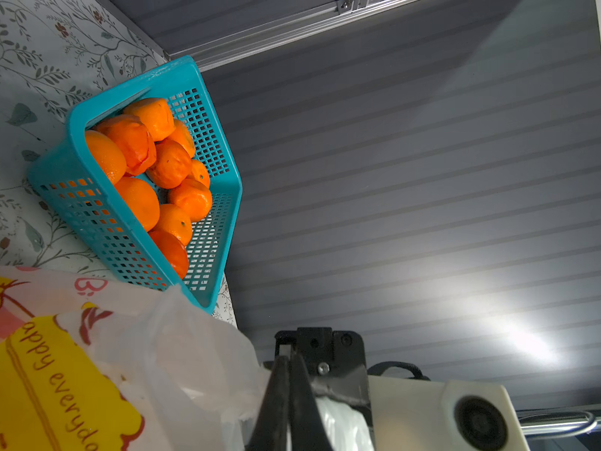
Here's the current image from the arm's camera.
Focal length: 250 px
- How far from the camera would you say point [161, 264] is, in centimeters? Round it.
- Roughly 25 centimeters from the viewpoint.
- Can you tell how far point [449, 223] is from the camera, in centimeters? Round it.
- Around 63 centimeters.
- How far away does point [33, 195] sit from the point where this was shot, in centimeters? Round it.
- About 24 centimeters from the camera.
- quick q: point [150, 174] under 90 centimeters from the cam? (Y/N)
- Y
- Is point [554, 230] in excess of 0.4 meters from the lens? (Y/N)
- Y
